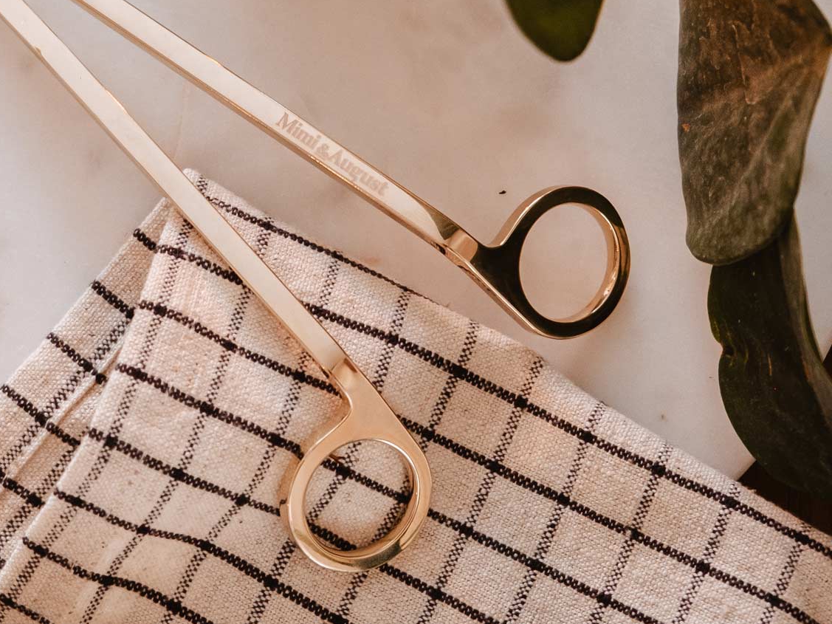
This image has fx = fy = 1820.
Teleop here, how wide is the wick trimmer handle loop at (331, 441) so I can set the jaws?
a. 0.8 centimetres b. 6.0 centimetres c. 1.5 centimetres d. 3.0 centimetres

d

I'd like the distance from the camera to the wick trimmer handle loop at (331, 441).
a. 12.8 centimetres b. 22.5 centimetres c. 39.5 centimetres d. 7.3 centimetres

c

